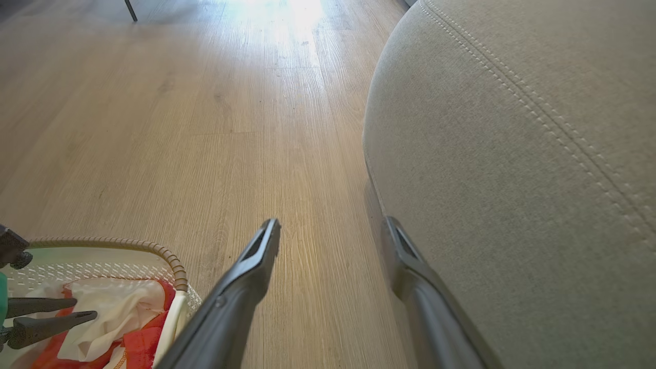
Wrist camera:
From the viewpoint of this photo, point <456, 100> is 0.203 meters away.
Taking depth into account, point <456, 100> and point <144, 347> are 0.406 meters apart.
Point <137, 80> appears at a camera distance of 0.741 meters.
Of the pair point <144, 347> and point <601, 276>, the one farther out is point <144, 347>.
